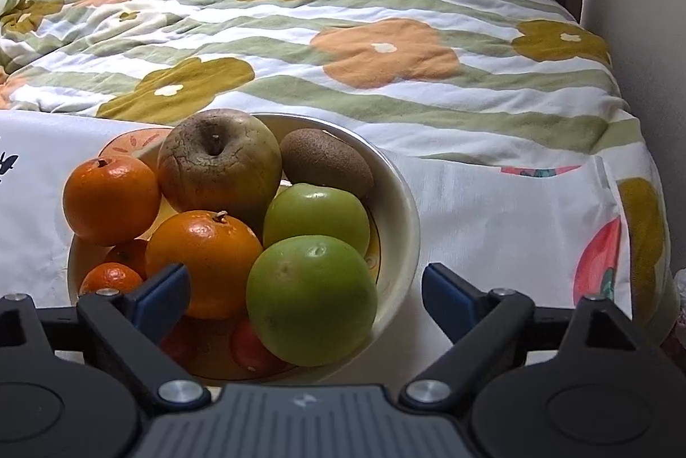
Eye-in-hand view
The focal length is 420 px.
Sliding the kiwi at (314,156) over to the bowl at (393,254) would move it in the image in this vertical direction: down.
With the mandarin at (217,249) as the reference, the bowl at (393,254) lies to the right in the picture.
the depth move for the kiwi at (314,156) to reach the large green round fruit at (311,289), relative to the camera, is closer
